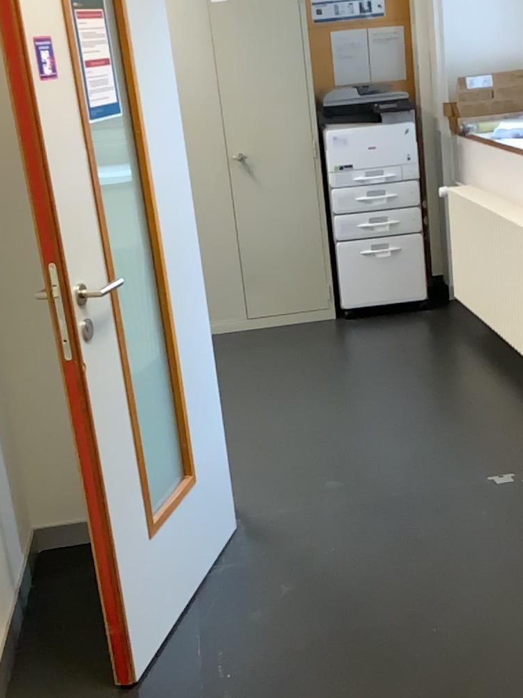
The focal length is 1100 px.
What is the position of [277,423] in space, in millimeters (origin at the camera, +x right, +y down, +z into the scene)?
(69, 310, 4609)

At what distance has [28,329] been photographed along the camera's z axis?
3.44 metres

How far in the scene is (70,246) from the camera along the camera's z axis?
2536 mm

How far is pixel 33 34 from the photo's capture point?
2426mm

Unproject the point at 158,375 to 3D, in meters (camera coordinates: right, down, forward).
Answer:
(-0.28, 0.07, 3.01)

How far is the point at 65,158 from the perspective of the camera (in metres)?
2.52

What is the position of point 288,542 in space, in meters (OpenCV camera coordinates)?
(0.09, 0.62, 3.51)

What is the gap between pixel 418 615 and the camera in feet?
9.73

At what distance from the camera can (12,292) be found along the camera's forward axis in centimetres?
336

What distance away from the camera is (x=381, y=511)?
365 centimetres

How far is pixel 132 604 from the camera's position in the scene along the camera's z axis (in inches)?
110

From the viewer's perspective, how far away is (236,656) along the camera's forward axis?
288 cm
